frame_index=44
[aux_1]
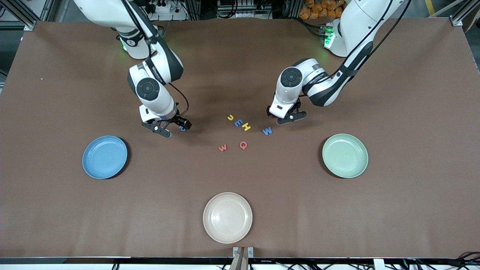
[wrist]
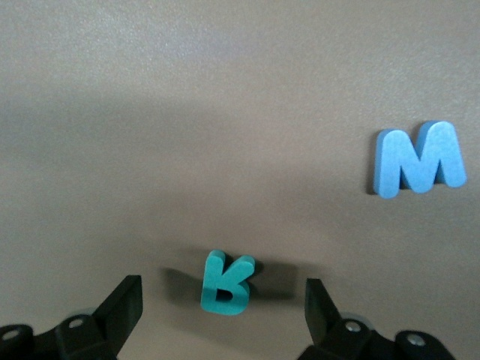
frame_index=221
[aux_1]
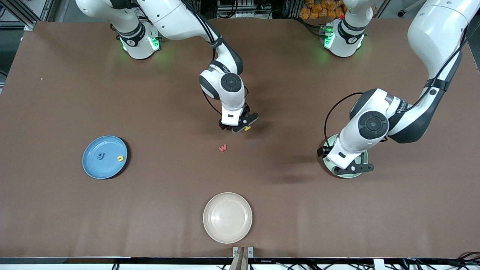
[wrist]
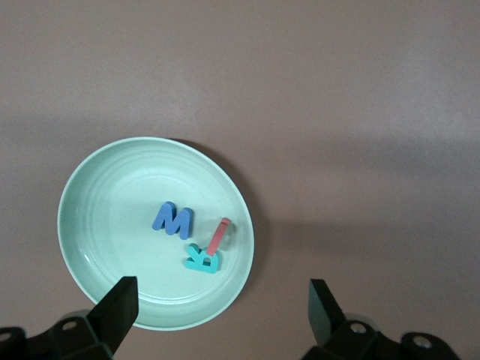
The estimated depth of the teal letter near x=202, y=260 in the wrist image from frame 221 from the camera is thirty centimetres.
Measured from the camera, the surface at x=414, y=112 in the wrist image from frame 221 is twenty-six centimetres away.
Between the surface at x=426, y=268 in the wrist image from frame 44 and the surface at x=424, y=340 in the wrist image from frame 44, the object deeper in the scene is the surface at x=426, y=268 in the wrist image from frame 44.
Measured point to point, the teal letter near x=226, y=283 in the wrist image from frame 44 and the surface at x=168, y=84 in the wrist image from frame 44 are ten centimetres apart.
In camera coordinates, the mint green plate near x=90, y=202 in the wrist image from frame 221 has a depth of thirty centimetres.
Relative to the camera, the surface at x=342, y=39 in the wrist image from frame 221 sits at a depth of twenty-six centimetres.
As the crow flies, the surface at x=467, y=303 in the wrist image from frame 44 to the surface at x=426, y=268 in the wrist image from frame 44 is three centimetres.
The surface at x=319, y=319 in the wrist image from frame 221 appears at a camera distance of thirteen centimetres.
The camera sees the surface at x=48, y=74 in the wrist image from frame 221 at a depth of twenty-nine centimetres.
